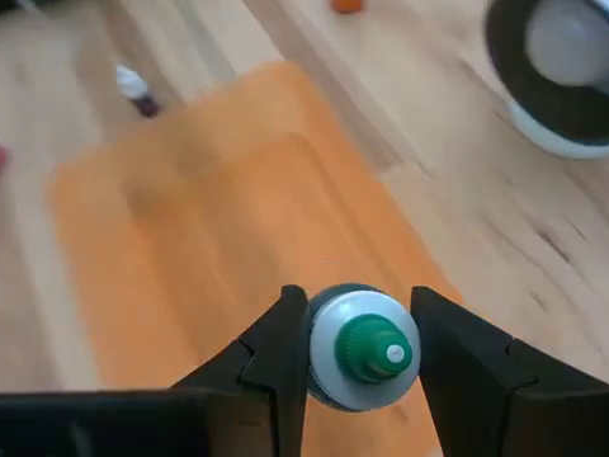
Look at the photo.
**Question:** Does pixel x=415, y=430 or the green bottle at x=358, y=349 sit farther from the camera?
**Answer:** pixel x=415, y=430

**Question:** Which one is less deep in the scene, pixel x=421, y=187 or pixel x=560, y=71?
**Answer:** pixel x=560, y=71

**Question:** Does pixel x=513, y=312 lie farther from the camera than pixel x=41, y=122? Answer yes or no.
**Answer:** no

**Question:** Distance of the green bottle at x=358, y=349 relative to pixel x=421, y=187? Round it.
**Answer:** 24 cm

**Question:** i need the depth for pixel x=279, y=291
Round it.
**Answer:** 28 cm

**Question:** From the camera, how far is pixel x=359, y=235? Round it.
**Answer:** 29 cm

